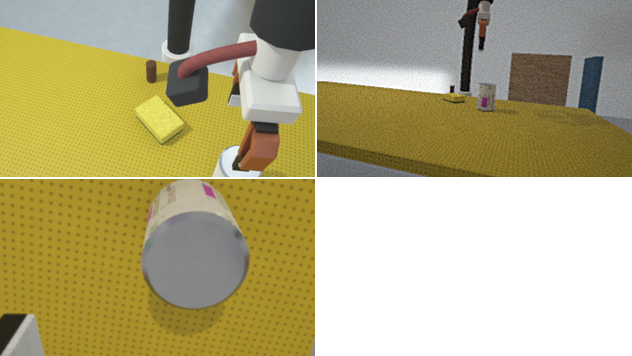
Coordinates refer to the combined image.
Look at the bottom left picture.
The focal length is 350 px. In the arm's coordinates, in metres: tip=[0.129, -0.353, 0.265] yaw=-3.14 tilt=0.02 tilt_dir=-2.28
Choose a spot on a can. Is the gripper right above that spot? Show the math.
Can: pixel (193, 246)
Going straight down, the gripper lands at: (172, 180)
Error right in the picture ≈ 0.013 m
Error up in the picture ≈ -0.020 m
Picture right, in the arm's axes = (cos(yaw), sin(yaw)) = (cos(-3.14), sin(-3.14)) = (-1.000, -0.002)
Picture up, in the arm's axes = (-sin(yaw), cos(yaw)) = (0.002, -1.000)
Move = error right * picture right + error up * picture up = 0.013 * (-1.000, -0.002) + (-0.020) * (0.002, -1.000) = (-0.013, 0.020) m
Goal = tip + move = (0.129, -0.353) + (-0.013, 0.020) = (0.116, -0.333) m
Distance to move = sqrt((-0.013)^2 + 0.020^2) = 0.024 m
Lined up (within 0.02 m)? 0.024 >= 0.02, so no
